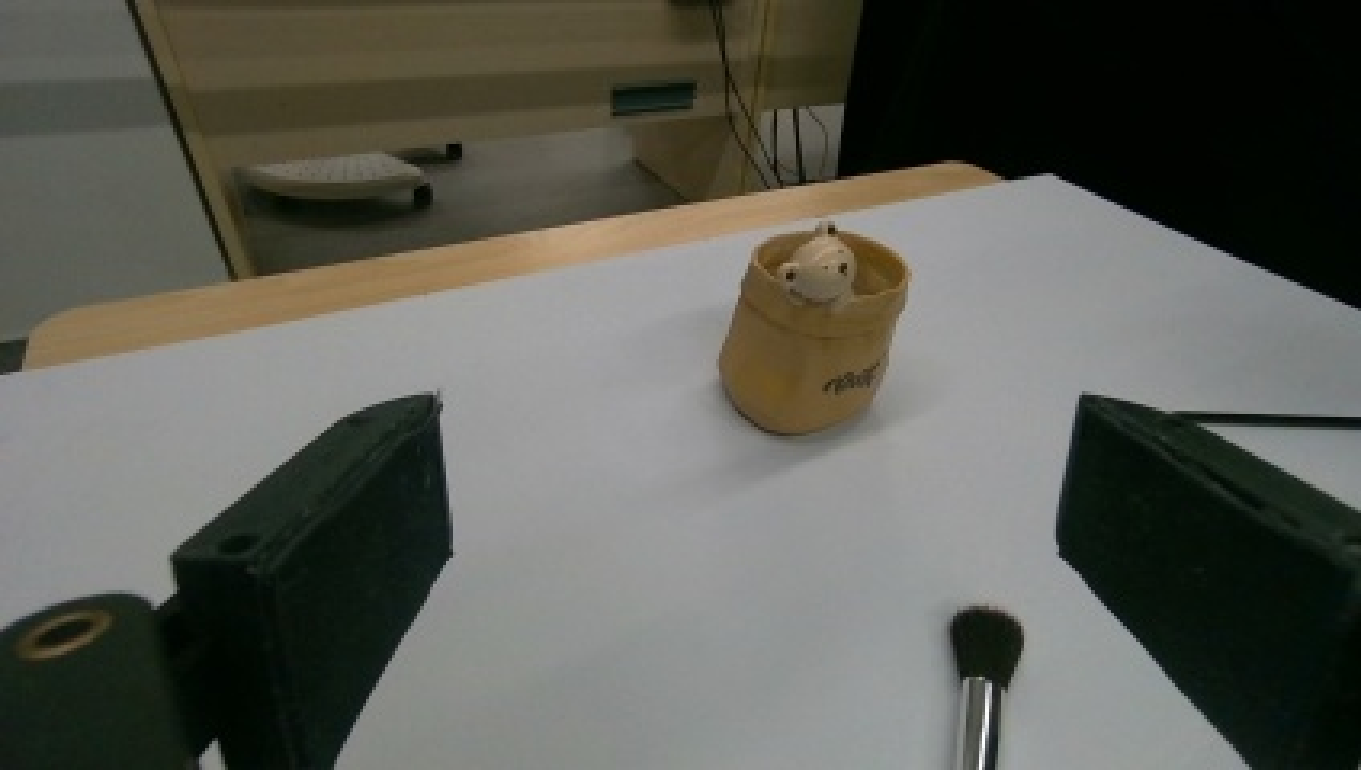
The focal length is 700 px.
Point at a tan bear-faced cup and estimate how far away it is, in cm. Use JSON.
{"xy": [823, 280], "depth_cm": 28.5}
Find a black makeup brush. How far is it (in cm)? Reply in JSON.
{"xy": [983, 630], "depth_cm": 25.1}
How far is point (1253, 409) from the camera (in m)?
0.395
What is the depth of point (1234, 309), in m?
0.489
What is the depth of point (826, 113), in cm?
197.3
